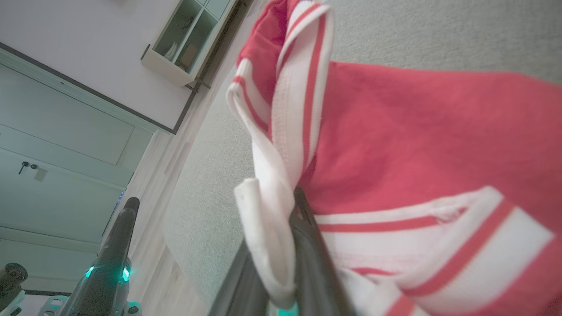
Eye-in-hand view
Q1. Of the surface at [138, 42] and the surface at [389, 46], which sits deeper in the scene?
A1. The surface at [138, 42].

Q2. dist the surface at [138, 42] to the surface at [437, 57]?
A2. 90.0 in.

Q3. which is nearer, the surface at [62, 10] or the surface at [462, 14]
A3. The surface at [462, 14].

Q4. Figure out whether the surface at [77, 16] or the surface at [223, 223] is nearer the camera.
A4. The surface at [223, 223].

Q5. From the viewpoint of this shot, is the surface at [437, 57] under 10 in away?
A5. Yes.

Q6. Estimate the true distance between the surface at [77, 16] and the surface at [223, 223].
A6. 87.4 in.

